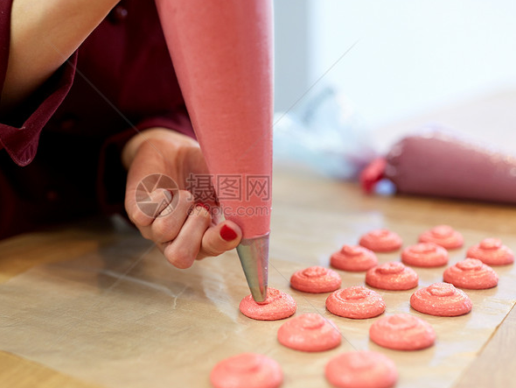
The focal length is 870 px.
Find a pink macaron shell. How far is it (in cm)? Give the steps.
Pixel: (247, 375)
Edge pixels: (209, 377), (282, 374)
Span in the image = sqrt((282 - 209)**2 + (377 - 374)**2) = 73 px
Physical span ~ 4.0 cm
Distance = focal length * physical span / span in the image = 870 * 4.0 / 73 = 47.7 cm
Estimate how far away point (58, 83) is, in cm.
56.9
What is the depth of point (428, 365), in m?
0.49
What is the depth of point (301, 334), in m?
0.52
